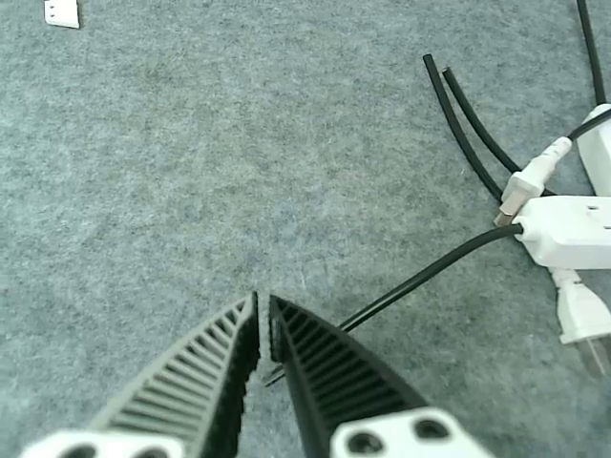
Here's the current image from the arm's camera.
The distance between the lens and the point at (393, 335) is 189 mm.
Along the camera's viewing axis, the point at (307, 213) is 214 mm out.
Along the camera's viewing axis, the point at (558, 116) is 244 mm out.
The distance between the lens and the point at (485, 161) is 230 mm.
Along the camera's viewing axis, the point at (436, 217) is 215 mm out.
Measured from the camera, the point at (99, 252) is 203 mm away.
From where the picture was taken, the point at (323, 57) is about 258 mm away.
